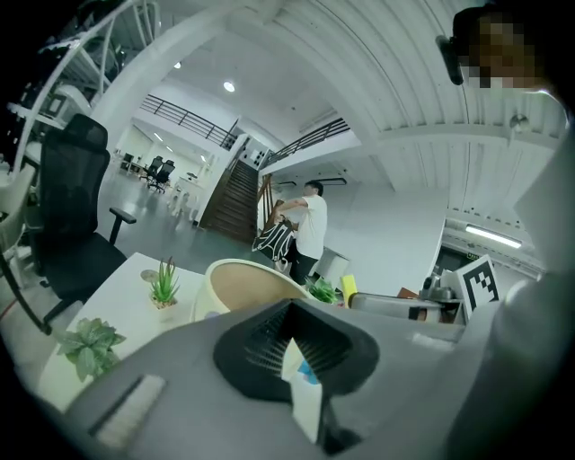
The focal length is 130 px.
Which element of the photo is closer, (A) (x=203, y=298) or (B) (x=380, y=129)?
(A) (x=203, y=298)

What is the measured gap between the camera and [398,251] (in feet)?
6.22

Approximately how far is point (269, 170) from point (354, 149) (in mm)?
3348

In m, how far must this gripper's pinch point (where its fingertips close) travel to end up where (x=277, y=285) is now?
0.17

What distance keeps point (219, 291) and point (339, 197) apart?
11.160ft

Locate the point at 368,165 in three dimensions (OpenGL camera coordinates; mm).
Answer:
(1533, 1279, -2243)

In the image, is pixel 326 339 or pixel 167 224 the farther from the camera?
pixel 167 224

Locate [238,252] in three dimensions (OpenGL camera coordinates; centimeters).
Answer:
(-88.7, -36.7, -228.2)

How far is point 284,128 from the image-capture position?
4.52 m

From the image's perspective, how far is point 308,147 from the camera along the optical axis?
284.2cm

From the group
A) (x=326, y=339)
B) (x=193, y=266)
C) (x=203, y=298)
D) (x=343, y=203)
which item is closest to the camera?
(x=326, y=339)

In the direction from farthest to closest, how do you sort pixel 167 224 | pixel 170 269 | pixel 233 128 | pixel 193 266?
pixel 233 128, pixel 167 224, pixel 193 266, pixel 170 269

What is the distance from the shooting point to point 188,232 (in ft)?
6.29

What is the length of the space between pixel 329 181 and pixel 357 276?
2.12 metres

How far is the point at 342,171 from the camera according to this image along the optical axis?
2.83 metres

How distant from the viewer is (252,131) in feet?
15.51

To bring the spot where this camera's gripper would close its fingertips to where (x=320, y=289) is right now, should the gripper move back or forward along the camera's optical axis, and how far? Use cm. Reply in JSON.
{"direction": "forward", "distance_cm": 35.1}

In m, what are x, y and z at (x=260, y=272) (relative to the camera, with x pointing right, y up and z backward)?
(-0.056, -0.081, -0.262)

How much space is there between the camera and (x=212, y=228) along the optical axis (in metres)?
2.57

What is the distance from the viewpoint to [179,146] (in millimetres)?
3377

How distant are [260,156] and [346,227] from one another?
493.7cm

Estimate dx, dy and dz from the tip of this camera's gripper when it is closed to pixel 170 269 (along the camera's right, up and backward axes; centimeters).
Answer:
(-23.5, -1.9, -9.5)

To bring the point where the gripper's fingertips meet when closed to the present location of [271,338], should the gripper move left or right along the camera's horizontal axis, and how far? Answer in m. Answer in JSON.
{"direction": "left", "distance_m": 0.019}

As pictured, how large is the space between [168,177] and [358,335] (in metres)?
5.18

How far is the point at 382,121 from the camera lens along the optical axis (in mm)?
1261

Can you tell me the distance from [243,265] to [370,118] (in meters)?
2.12
